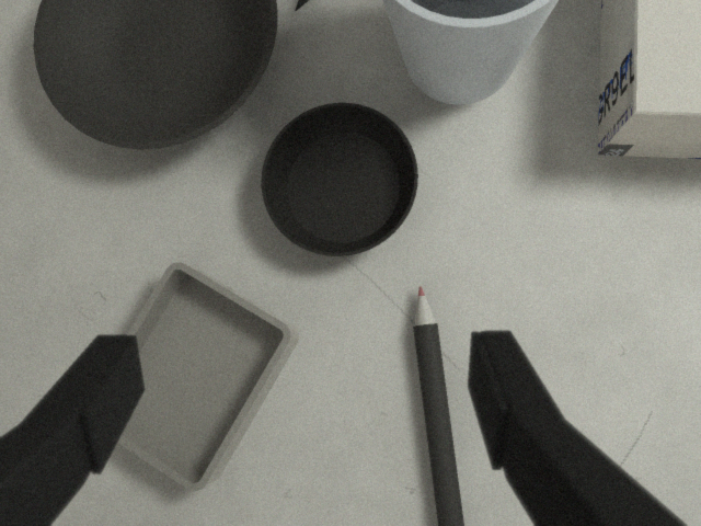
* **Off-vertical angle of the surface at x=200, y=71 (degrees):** 90°
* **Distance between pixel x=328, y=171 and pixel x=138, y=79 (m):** 0.108 m
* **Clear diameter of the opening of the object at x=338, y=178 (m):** 0.066 m
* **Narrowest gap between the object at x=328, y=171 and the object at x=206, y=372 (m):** 0.032 m
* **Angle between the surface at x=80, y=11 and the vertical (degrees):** 41°
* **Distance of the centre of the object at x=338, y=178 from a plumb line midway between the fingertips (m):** 0.079 m
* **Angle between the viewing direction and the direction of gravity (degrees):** 11°
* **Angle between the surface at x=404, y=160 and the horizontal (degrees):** 64°
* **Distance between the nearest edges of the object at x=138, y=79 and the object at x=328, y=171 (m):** 0.020 m
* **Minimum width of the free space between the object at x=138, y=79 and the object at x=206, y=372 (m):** 0.051 m
